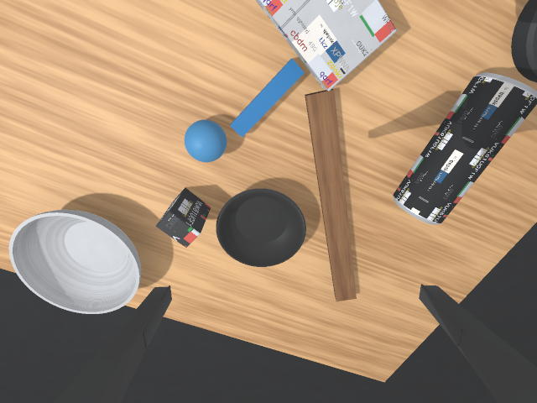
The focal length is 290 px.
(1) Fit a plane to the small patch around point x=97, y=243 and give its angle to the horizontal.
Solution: About 0°
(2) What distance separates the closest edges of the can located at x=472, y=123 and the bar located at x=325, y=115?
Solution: About 4.7 cm
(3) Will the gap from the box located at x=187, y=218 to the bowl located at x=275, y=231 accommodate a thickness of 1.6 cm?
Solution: No
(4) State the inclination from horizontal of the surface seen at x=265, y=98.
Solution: About 0°
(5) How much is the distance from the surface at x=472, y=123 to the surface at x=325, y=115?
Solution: About 12.2 cm
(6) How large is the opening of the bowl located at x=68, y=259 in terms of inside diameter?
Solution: About 12.9 cm
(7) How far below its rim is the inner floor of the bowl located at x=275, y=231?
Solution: About 2.2 cm
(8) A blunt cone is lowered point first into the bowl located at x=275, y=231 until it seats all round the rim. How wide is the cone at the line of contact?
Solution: About 9.3 cm
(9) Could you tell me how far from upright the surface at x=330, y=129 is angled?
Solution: About 90°
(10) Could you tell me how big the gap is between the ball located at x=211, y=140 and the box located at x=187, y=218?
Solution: About 4.4 cm
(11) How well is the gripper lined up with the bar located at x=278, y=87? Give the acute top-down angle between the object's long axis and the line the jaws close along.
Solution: About 45°
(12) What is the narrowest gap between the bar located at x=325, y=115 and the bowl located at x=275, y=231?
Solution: About 2.5 cm
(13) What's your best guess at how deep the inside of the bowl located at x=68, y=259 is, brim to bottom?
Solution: About 3.9 cm
